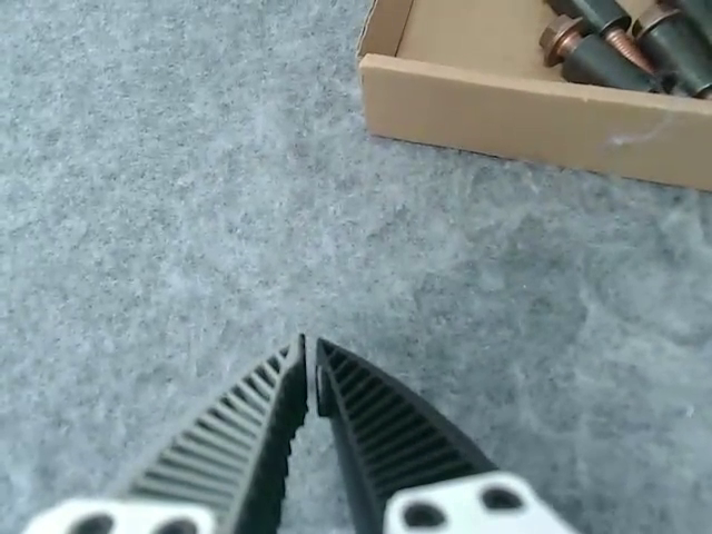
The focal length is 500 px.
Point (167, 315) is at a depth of 7 inches.
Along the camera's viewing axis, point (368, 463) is 3 inches out.
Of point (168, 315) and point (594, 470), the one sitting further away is point (168, 315).
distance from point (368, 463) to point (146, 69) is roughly 9 inches
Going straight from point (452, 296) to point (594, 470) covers 3 inches.
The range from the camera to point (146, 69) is 9 inches.
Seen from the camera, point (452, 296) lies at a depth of 7 inches.
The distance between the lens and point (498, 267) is 7 inches.
